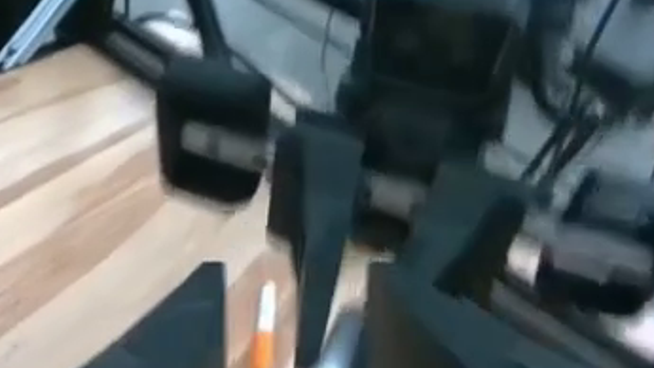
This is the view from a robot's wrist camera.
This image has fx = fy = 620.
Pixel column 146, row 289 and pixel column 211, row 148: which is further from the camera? pixel column 146, row 289
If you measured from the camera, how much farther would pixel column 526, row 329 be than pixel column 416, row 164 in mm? 396
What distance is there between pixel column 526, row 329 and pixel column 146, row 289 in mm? 357
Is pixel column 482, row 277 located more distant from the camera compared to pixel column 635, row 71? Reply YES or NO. NO.
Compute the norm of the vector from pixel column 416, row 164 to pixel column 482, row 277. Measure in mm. 43
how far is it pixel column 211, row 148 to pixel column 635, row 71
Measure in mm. 890
